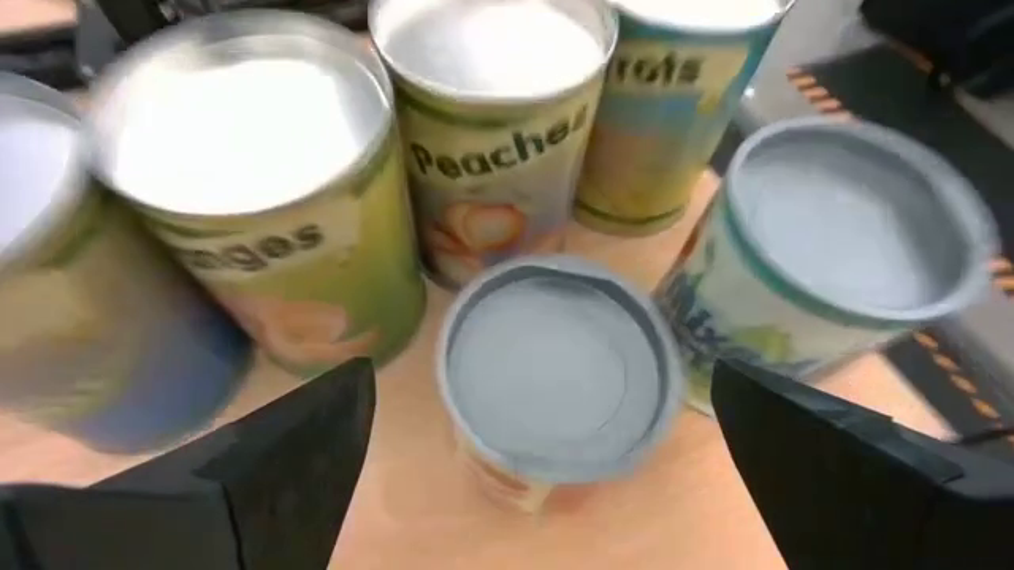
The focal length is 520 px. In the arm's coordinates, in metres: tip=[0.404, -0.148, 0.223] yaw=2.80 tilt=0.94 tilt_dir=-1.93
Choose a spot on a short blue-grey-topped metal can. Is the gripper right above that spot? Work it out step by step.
Short blue-grey-topped metal can: pixel (555, 372)
Where the gripper would land: (541, 414)
Offset right in the image ≈ 0.004 m
Offset up in the image ≈ 0.011 m
Image right, in the arm's axes = (cos(yaw), sin(yaw)) = (cos(2.80), sin(2.80)) = (-0.942, 0.335)
Image up, in the arm's axes = (-sin(yaw), cos(yaw)) = (-0.335, -0.942)
Move = offset right × image right + offset up × image up = 0.004 × (-0.942, 0.335) + 0.011 × (-0.335, -0.942) = (-0.007, -0.009) m
New position = tip + move = (0.404, -0.148) + (-0.007, -0.009) = (0.397, -0.157) m
Length of the move = √((-0.007)² + (-0.009)²) = 0.011 m
Lined up (within 0.02 m)? 0.011 < 0.02, so yes
